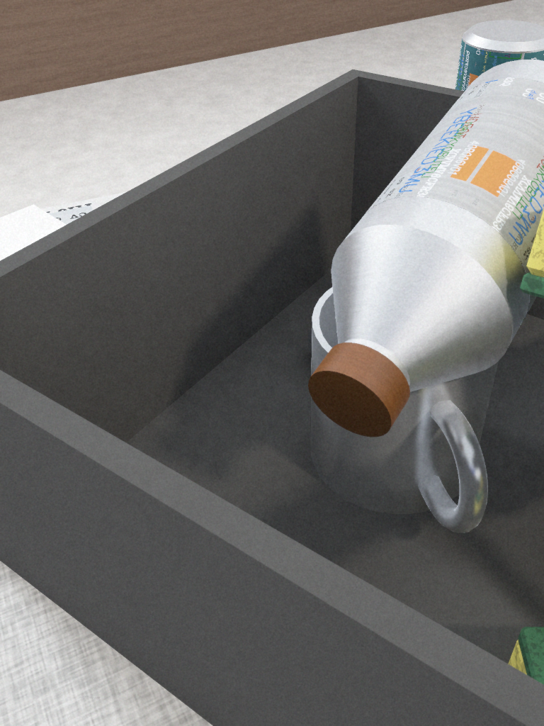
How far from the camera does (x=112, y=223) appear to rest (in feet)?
0.948

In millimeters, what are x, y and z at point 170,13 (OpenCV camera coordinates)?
(-438, -1507, 3059)

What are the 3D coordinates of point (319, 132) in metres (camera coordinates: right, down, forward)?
(0.026, -0.128, 0.393)

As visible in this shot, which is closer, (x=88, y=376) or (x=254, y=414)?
(x=88, y=376)

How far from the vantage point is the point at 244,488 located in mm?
326

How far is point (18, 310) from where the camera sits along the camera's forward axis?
0.265m

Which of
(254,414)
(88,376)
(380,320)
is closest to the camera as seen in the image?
(380,320)

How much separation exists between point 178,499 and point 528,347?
0.283m

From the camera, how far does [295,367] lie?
1.283 ft

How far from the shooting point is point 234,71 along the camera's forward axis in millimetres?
3128

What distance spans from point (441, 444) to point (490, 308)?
0.081 metres

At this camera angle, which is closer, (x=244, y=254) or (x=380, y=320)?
(x=380, y=320)

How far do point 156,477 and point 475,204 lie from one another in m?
0.135

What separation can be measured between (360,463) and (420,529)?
0.133 feet

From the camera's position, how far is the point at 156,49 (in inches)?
122.73

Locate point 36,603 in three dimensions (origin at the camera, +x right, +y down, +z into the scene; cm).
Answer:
(-9.5, 9.7, 28.7)

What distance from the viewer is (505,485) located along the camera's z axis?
0.324 metres

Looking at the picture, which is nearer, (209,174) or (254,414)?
(209,174)

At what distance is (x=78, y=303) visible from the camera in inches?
11.38

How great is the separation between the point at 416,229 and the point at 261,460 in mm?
154

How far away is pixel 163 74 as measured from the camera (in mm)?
3124

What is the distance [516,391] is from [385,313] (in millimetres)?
177

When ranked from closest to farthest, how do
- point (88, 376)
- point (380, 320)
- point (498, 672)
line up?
point (498, 672) → point (380, 320) → point (88, 376)
